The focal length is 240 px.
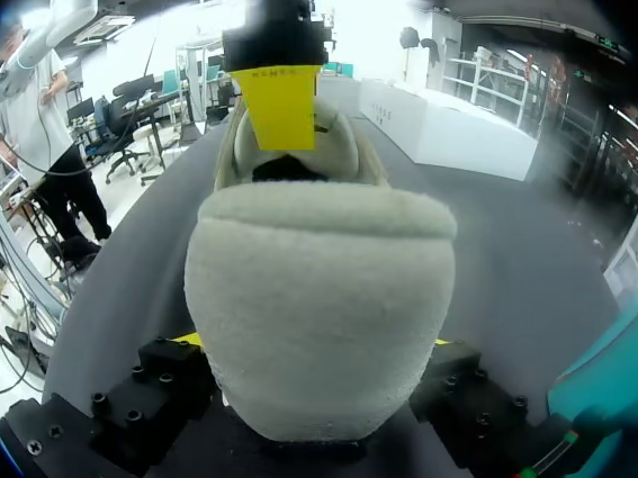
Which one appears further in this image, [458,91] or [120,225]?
[458,91]

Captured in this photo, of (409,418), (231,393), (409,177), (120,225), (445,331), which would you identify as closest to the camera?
(231,393)

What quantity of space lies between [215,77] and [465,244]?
3.83 metres

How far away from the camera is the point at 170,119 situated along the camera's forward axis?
3567 mm

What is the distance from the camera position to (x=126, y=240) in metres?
0.19

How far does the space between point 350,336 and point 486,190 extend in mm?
360

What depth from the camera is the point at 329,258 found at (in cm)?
4.5

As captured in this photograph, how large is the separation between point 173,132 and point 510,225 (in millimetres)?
4242

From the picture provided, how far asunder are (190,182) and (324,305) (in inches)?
11.59

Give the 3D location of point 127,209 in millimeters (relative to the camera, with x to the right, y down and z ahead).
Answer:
(-1597, -253, 1509)

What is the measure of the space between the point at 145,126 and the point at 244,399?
8.962 ft

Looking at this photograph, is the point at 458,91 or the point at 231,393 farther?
the point at 458,91

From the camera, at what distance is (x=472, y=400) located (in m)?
0.05

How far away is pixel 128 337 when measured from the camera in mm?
117

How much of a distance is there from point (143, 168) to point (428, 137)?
2814mm

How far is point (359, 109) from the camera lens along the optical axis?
594 mm

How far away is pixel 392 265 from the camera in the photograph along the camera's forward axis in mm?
45

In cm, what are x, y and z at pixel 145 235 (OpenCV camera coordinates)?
(-17.6, -0.4, 19.6)

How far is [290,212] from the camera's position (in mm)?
45

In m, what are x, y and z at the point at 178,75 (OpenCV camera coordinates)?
(-1.129, -1.335, 1.338)

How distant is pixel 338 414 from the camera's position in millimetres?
58

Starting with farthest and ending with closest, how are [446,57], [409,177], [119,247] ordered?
[446,57], [409,177], [119,247]
